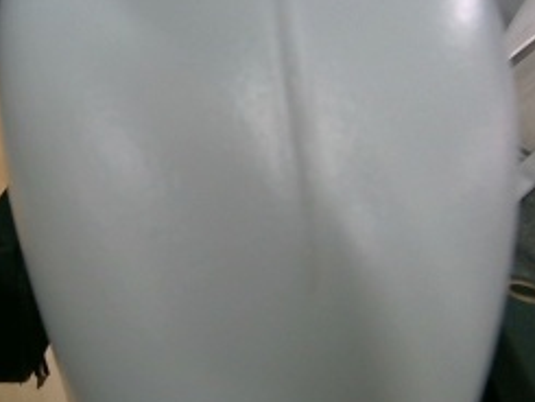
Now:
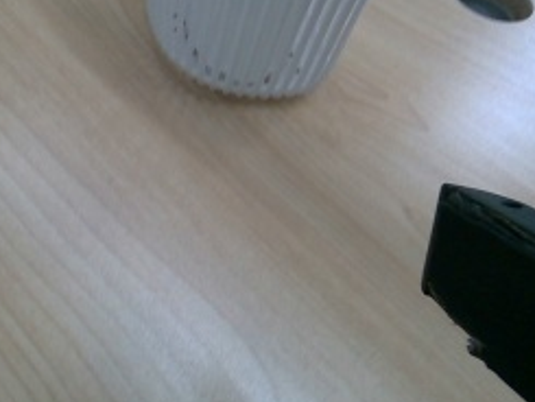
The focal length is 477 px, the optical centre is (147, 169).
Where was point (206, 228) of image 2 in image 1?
out of view
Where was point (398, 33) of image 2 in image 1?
out of view
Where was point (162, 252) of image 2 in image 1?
out of view
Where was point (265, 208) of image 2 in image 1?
out of view
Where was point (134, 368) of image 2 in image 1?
out of view
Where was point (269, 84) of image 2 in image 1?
out of view
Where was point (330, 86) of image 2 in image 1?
out of view
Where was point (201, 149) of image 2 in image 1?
out of view
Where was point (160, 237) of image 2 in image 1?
out of view
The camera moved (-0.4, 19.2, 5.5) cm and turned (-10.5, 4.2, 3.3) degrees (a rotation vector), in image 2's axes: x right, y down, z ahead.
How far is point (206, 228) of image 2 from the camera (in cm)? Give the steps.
In image 1: out of view, so can't triangulate
Depth by eye ≈ 20.1 cm
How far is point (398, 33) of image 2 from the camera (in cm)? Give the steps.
In image 1: out of view, so can't triangulate
Depth by eye ≈ 27.5 cm
